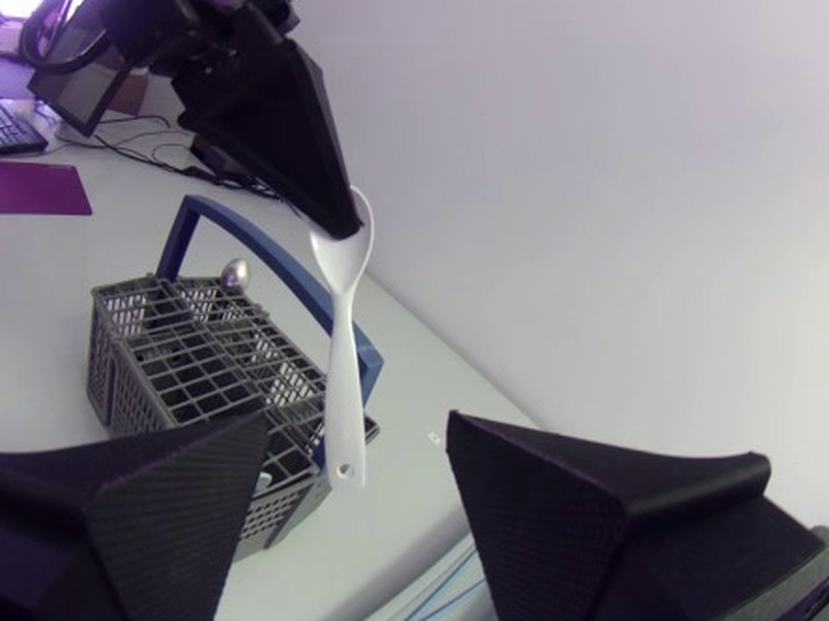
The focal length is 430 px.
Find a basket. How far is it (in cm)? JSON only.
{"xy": [195, 361], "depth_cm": 29.0}
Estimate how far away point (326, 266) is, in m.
0.18
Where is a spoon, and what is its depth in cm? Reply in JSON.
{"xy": [339, 255], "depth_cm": 17.7}
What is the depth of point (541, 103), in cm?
67.2
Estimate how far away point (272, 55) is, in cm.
12.7
